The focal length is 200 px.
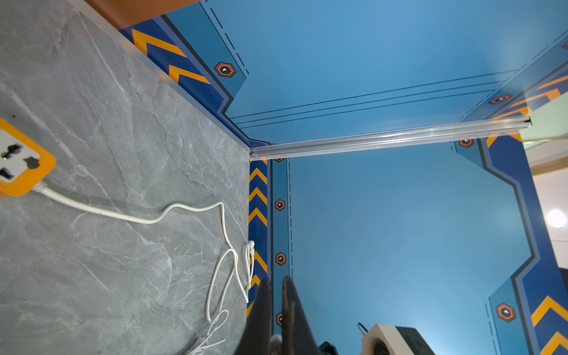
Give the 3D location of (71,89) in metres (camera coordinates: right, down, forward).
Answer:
(-0.266, -0.103, 0.256)

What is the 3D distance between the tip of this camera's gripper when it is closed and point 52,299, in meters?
0.30

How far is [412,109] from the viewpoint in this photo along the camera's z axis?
1.976 feet

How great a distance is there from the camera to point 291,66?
0.43 m

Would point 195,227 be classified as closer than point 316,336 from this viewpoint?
Yes

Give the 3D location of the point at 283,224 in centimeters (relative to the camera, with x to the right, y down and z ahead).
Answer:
(2.3, 19.2, 81.2)

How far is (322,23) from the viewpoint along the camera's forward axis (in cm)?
34.0

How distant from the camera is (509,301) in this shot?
0.58 metres

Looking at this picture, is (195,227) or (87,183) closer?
(87,183)

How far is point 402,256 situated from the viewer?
2.219 feet

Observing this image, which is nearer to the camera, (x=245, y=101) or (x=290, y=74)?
(x=290, y=74)

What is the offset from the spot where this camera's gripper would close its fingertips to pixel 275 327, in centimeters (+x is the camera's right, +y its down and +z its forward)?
(-0.9, 46.3, 61.8)

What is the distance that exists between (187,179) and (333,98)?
0.42 meters

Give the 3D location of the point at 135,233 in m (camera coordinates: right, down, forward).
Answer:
(-0.233, 0.091, 0.325)

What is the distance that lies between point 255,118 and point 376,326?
0.58m

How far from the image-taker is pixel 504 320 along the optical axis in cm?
57.0

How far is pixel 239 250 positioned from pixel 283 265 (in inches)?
8.19

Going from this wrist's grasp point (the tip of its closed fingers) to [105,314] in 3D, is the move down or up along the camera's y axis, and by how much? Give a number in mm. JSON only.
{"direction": "down", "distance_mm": 132}

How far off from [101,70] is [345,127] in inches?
25.67

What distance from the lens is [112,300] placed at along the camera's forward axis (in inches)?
11.27

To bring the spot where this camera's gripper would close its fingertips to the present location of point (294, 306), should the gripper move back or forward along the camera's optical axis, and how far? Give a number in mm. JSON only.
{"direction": "back", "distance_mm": 20}

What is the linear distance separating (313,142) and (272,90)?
356 millimetres

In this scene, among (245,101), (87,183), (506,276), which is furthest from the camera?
(506,276)

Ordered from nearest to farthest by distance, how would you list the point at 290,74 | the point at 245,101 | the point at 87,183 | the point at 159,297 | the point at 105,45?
the point at 87,183, the point at 105,45, the point at 159,297, the point at 290,74, the point at 245,101

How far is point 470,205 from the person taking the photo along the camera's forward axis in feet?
2.15

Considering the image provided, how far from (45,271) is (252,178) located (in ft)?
2.27

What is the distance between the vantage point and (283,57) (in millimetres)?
409
